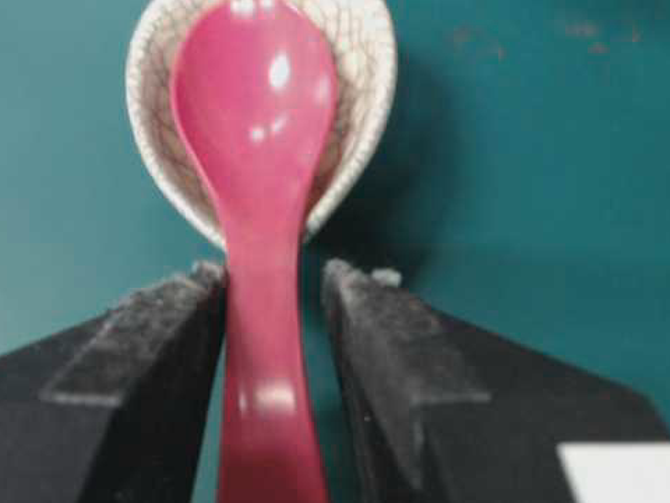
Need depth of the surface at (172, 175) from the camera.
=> 19.6cm
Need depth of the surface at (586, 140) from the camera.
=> 22.1cm
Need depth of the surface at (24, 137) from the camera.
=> 23.4cm
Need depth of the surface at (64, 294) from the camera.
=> 20.8cm
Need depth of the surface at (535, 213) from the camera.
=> 21.1cm
